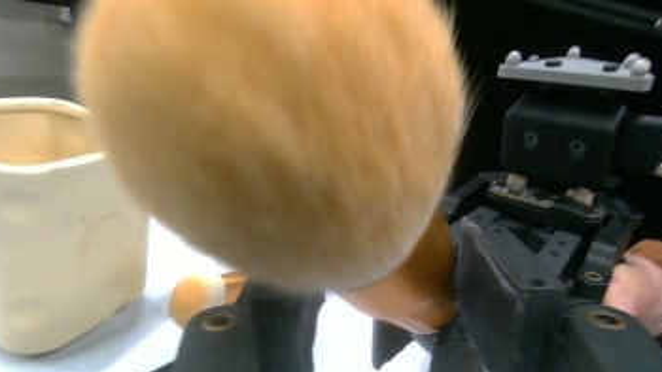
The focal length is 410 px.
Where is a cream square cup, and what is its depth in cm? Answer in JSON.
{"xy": [48, 221], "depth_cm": 17.4}
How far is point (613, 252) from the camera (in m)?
0.151
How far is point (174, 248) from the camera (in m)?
0.323
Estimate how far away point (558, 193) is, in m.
0.181
